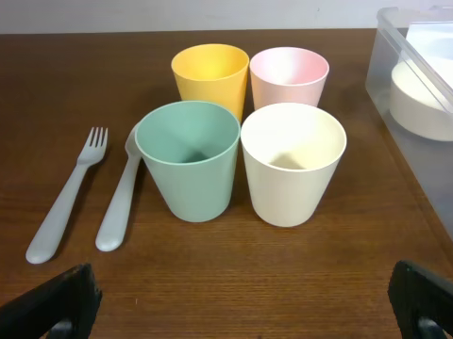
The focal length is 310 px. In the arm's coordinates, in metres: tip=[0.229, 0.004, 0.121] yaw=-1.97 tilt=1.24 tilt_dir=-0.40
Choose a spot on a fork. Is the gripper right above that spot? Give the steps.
Fork: at (48, 236)
Spot straight below the gripper: below the picture
Offset right in the picture ~ -0.165 m
Offset up in the picture ~ 0.095 m
Picture right, in the arm's axes = (cos(yaw), sin(yaw)) = (cos(-1.97), sin(-1.97)) = (-0.389, -0.921)
Picture up, in the arm's axes = (-sin(yaw), cos(yaw)) = (0.921, -0.389)
Move = offset right * picture right + offset up * picture up = -0.165 * (-0.389, -0.921) + 0.095 * (0.921, -0.389) = (0.152, 0.115) m
Goal = tip + move = (0.229, 0.004) + (0.152, 0.115) = (0.381, 0.119) m
Distance to move = sqrt(0.152**2 + 0.115**2) = 0.191 m
Lined up (within 0.02 m)? 0.191 >= 0.02, so no
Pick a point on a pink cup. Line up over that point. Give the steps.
Pink cup: at (289, 69)
Spot straight below the gripper: below the picture
Offset right in the picture ~ 0.044 m
Offset up in the picture ~ 0.268 m
Picture right, in the arm's axes = (cos(yaw), sin(yaw)) = (cos(-1.97), sin(-1.97)) = (-0.389, -0.921)
Picture up, in the arm's axes = (-sin(yaw), cos(yaw)) = (0.921, -0.389)
Move = offset right * picture right + offset up * picture up = 0.044 * (-0.389, -0.921) + 0.268 * (0.921, -0.389) = (0.230, -0.145) m
Goal = tip + move = (0.229, 0.004) + (0.230, -0.145) = (0.459, -0.141) m
Distance to move = sqrt(0.230**2 + (-0.145)**2) = 0.272 m
Already lined up (within 0.02 m)? 0.272 >= 0.02, so no
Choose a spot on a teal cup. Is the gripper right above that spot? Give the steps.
Teal cup: at (188, 131)
Spot straight below the gripper: below the picture
Offset right in the picture ~ -0.052 m
Offset up in the picture ~ 0.172 m
Picture right, in the arm's axes = (cos(yaw), sin(yaw)) = (cos(-1.97), sin(-1.97)) = (-0.389, -0.921)
Picture up, in the arm's axes = (-sin(yaw), cos(yaw)) = (0.921, -0.389)
Move = offset right * picture right + offset up * picture up = -0.052 * (-0.389, -0.921) + 0.172 * (0.921, -0.389) = (0.179, -0.019) m
Goal = tip + move = (0.229, 0.004) + (0.179, -0.019) = (0.408, -0.015) m
Distance to move = sqrt(0.179**2 + (-0.019)**2) = 0.180 m
Lined up (within 0.02 m)? 0.180 >= 0.02, so no
